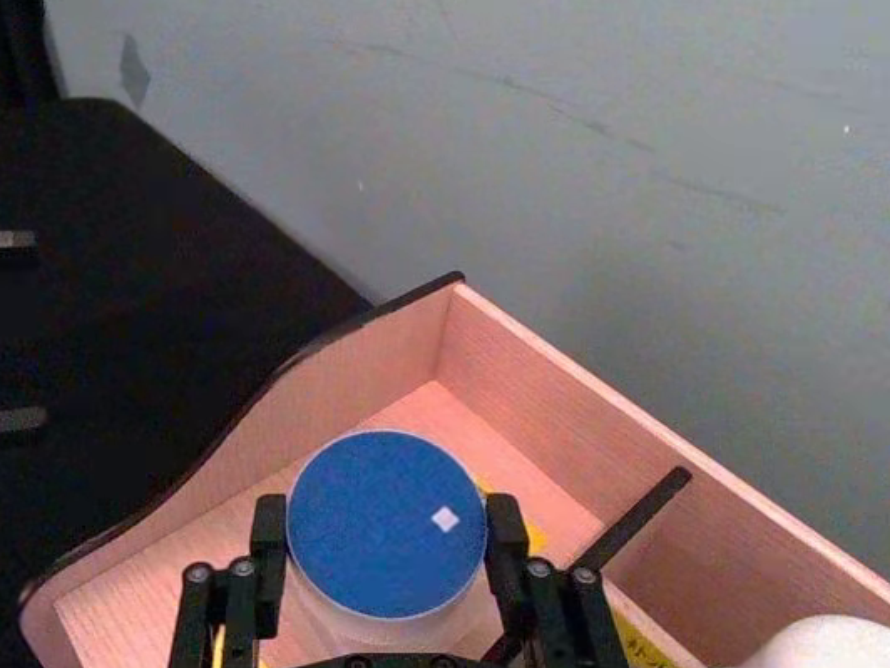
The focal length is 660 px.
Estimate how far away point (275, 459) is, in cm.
24.9
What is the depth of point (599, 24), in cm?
27.1
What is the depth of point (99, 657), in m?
0.199
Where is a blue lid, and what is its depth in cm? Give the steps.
Location: (383, 519)
Opposite edges: (286, 524), (484, 524)
Apparent size = 484 − 286 = 198 px
Real size ≈ 4.6 cm
Depth = focal length × real size ÷ apparent size = 660 × 4.6 ÷ 198 = 15.3 cm
